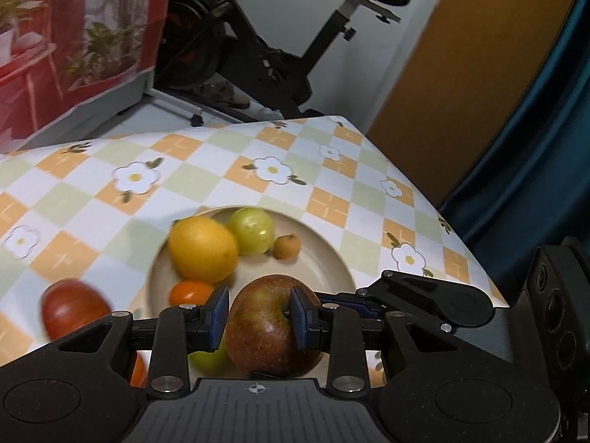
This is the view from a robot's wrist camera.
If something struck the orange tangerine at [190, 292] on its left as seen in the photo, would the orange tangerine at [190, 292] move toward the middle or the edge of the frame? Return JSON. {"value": "the middle"}
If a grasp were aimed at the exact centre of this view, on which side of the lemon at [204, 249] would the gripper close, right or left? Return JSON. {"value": "right"}
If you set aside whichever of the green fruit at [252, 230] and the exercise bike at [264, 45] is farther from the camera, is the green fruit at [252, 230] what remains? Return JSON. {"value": "yes"}
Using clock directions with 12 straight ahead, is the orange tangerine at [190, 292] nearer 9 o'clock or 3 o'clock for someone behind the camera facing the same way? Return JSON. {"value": "9 o'clock"}
